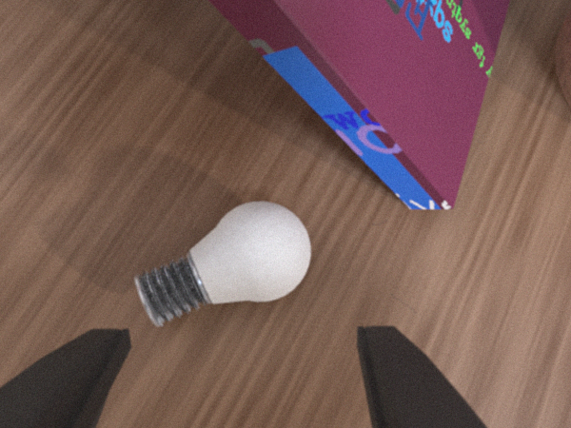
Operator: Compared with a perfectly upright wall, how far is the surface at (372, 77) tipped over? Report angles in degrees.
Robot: 42
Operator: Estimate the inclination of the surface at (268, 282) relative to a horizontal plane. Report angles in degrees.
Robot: 54
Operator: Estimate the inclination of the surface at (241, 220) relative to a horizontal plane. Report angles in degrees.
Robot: 30
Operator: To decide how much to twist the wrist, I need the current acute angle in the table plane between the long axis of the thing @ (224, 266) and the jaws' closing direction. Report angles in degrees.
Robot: 24
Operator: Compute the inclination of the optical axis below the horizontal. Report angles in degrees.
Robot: 70
